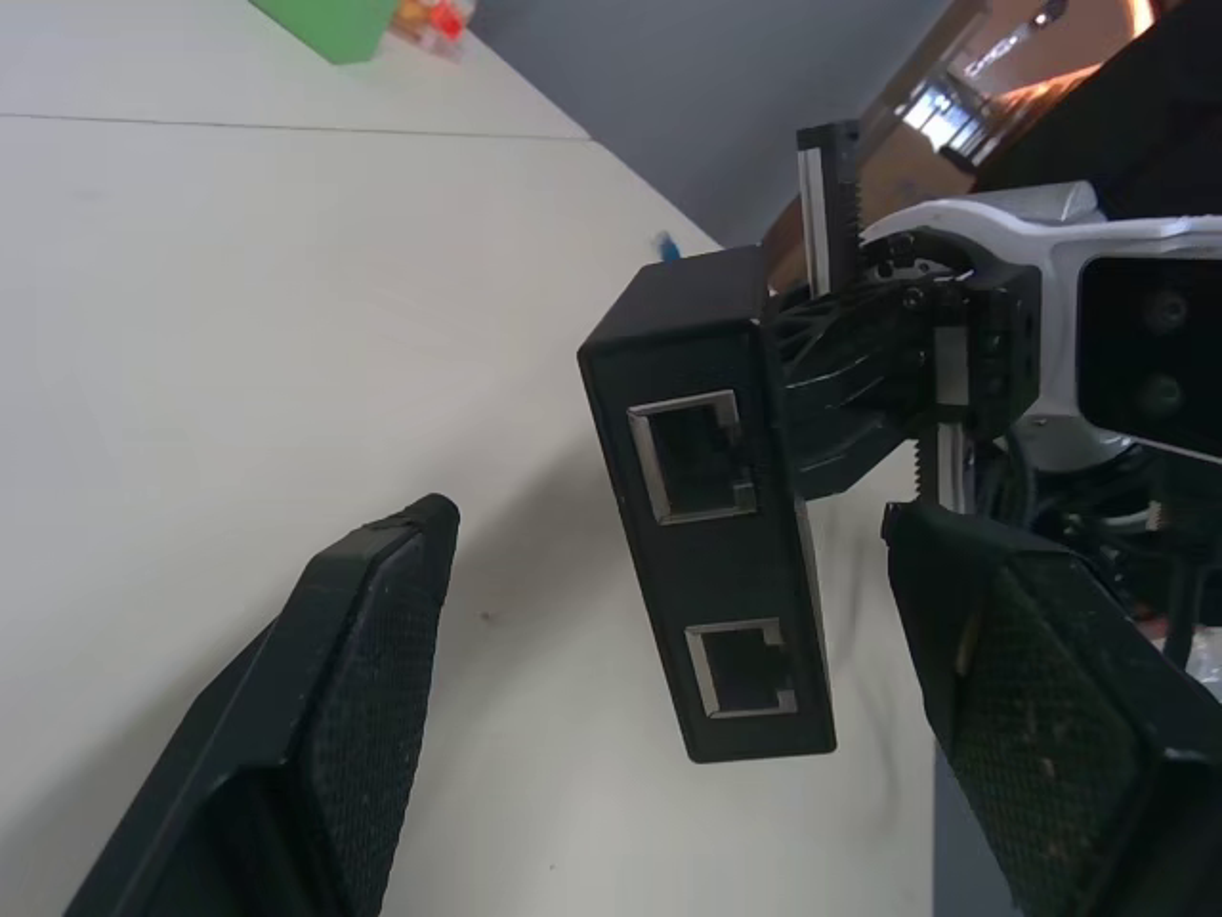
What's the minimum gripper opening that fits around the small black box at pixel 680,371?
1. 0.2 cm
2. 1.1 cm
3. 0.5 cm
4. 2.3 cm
4
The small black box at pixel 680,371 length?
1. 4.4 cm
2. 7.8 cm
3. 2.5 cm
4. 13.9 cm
2
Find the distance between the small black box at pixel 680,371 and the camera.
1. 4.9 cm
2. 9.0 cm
2
